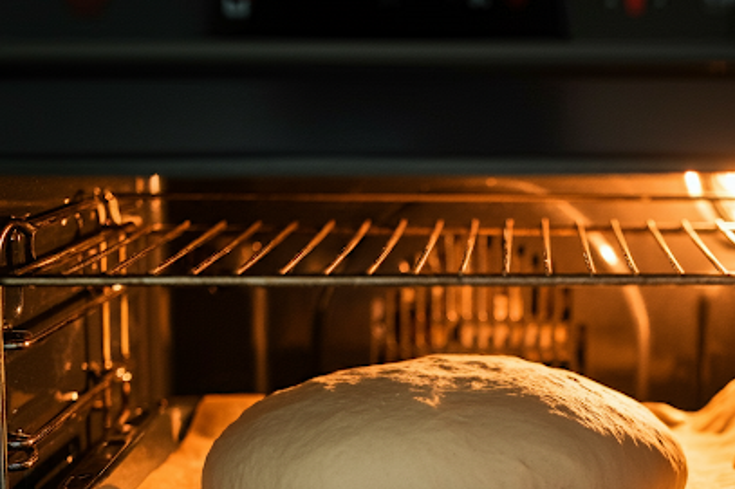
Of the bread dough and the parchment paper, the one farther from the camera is the parchment paper.
